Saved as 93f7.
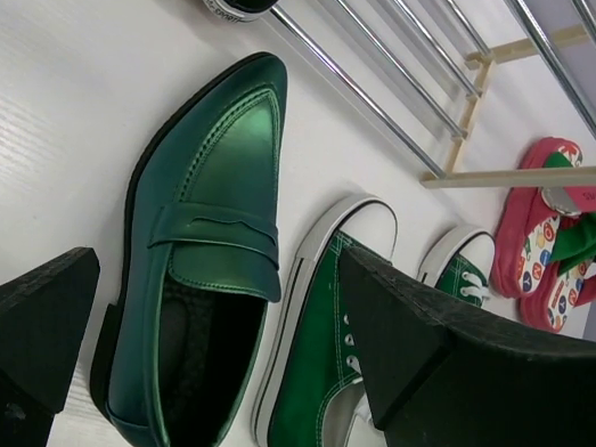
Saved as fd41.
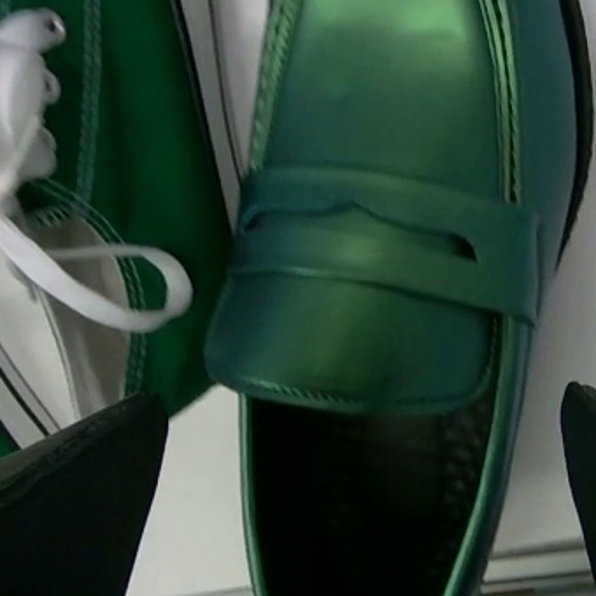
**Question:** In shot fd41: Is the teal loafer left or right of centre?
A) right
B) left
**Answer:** A

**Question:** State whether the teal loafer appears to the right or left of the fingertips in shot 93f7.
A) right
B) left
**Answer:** B

